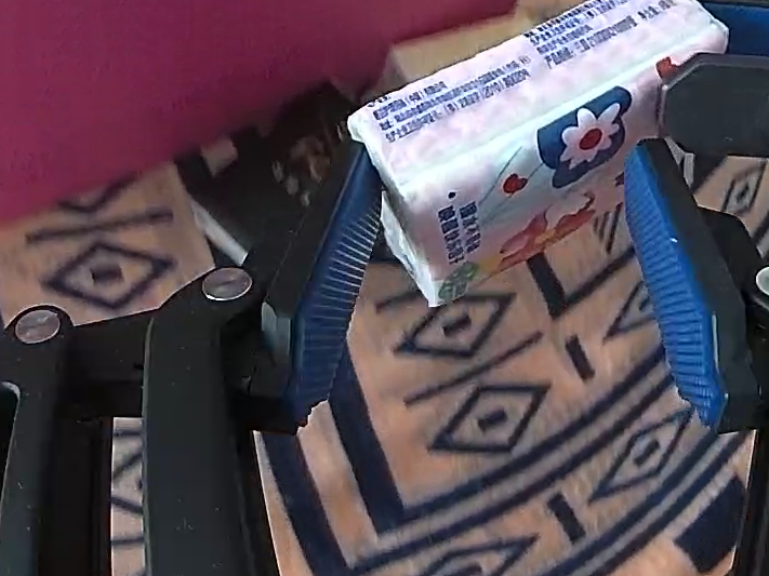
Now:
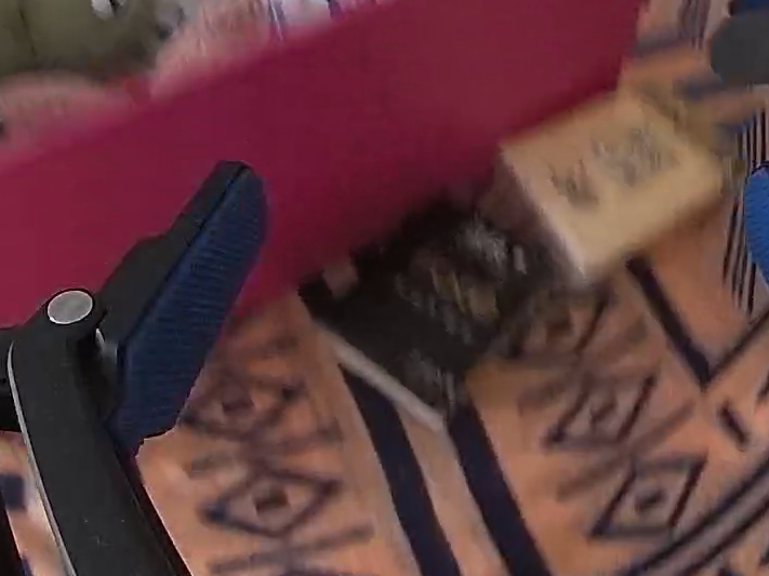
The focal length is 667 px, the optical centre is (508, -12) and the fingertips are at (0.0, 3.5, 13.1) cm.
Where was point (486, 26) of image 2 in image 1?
out of view
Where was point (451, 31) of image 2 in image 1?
out of view
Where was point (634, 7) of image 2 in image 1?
out of view
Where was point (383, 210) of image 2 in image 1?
[269, 92]
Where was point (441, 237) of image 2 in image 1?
[323, 129]
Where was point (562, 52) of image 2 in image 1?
out of view
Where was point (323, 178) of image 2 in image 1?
[215, 52]
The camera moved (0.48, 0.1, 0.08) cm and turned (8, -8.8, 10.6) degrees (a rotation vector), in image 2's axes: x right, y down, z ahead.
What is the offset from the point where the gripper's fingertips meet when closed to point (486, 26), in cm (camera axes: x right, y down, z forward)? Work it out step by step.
Match in image 1: out of view, so can't triangulate
Estimated depth ≈ 17.8 cm
Right of the camera = (x - centre x) · depth / focal length = (486 - 508) · 17.8 / 667 = -0.6 cm
Down from the camera = (y - centre y) · depth / focal length = (26 - (-12)) · 17.8 / 667 = 1.0 cm
Offset = (right, down, depth) - fingertips = (-0.6, 1.0, 17.8) - (0.0, 3.5, 13.1) = (-0.6, -2.5, 4.7) cm
Would closing now pinch that exact spot? no
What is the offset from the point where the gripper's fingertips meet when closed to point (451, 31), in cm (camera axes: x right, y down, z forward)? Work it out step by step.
Match in image 1: out of view, so can't triangulate
Estimated depth ≈ 16.9 cm
Right of the camera = (x - centre x) · depth / focal length = (451 - 508) · 16.9 / 667 = -1.4 cm
Down from the camera = (y - centre y) · depth / focal length = (31 - (-12)) · 16.9 / 667 = 1.1 cm
Offset = (right, down, depth) - fingertips = (-1.4, 1.1, 16.9) - (0.0, 3.5, 13.1) = (-1.4, -2.4, 3.8) cm
Would closing now pinch that exact spot? no
